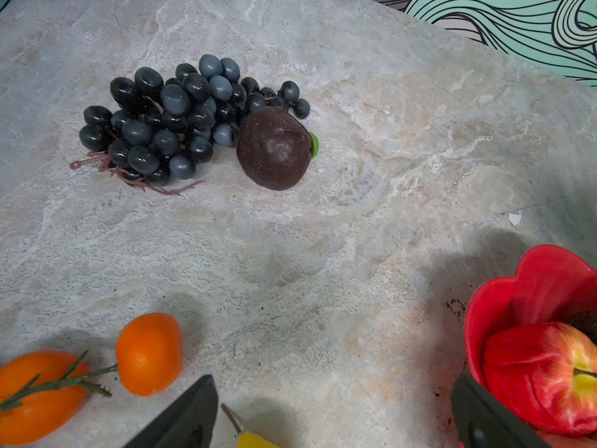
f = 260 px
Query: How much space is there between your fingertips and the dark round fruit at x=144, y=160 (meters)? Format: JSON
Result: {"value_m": 0.191}
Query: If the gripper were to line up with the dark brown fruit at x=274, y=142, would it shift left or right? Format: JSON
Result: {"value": "left"}
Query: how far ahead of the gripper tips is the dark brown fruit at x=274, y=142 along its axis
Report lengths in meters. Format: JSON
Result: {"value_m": 0.142}
